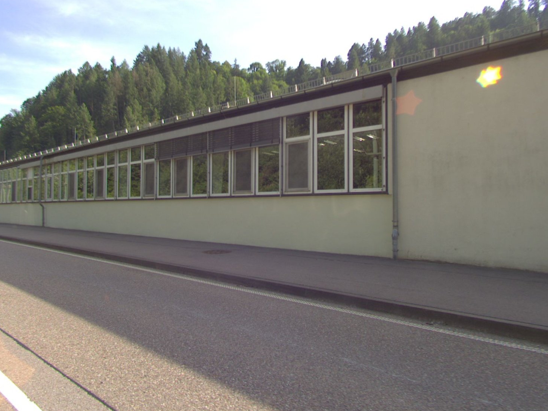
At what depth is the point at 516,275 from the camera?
689 cm

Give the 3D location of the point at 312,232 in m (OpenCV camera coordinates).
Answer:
(0.99, 0.70, 9.81)

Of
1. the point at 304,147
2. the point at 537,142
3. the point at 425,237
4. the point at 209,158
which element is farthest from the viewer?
the point at 209,158

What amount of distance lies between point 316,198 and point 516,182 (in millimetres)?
4228

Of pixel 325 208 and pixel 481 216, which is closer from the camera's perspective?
pixel 481 216

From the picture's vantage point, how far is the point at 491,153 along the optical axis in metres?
7.37

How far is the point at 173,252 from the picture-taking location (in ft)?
32.6

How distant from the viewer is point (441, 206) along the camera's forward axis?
25.9 ft

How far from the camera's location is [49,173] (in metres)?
20.8

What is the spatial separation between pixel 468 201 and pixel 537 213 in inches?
42.6

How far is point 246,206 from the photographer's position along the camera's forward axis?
11.2 m

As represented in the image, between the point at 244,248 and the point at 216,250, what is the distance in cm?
84

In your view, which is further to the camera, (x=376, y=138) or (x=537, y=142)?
(x=376, y=138)

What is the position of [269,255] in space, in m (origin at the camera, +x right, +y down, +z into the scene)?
(-0.12, 1.19, 9.31)

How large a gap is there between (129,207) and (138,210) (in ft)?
2.22

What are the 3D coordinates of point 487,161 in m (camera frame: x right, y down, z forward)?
(4.06, -0.82, 7.40)

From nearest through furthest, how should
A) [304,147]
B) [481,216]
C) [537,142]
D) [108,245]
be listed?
[537,142] < [481,216] < [304,147] < [108,245]

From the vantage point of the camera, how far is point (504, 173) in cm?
721

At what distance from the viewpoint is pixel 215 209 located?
12.0 meters

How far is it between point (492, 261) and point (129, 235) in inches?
504

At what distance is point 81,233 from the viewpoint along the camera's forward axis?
16.9 meters

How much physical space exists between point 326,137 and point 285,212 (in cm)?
224

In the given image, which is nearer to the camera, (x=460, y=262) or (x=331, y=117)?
(x=460, y=262)
